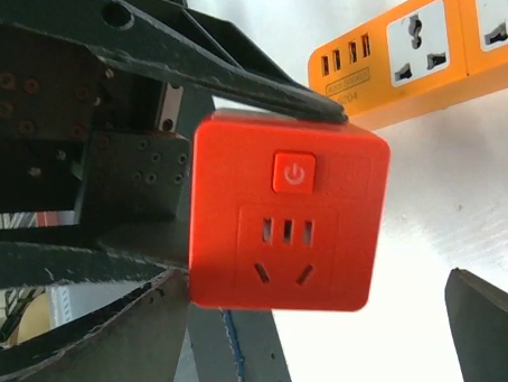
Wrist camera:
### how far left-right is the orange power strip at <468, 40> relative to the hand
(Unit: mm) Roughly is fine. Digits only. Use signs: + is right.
+65

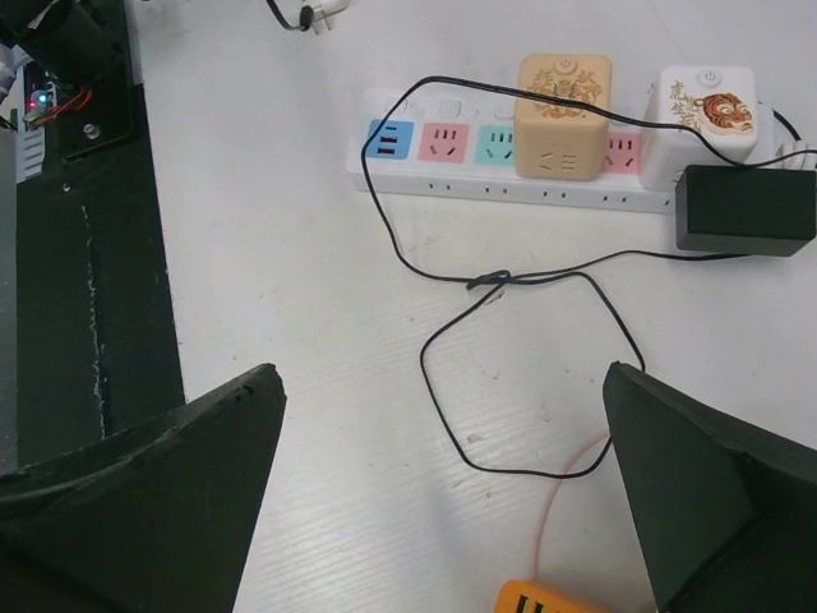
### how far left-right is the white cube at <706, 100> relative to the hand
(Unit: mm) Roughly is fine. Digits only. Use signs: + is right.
+150

